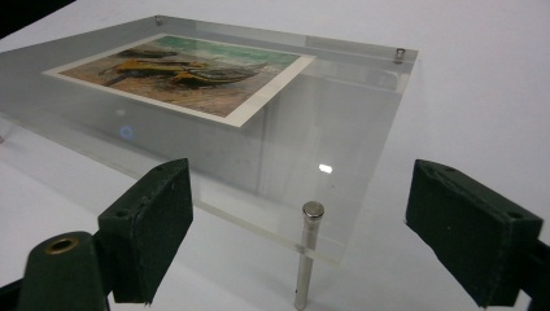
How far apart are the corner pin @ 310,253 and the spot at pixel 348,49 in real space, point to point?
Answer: 23.3 cm.
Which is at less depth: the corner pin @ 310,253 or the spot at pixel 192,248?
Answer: The corner pin @ 310,253.
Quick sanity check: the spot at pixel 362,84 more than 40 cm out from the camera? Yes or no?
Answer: No.
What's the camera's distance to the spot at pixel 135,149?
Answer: 14.0 cm.
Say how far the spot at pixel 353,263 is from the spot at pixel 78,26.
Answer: 48.5 cm.
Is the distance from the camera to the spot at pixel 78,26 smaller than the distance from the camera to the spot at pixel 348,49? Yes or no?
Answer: No.
